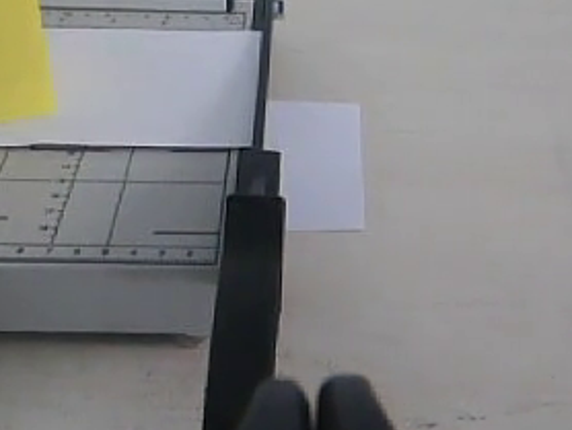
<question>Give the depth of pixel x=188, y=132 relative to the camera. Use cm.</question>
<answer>43.0 cm</answer>
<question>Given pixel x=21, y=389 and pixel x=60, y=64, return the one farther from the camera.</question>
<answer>Pixel x=60, y=64</answer>
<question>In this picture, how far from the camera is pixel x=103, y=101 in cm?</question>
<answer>45.2 cm</answer>
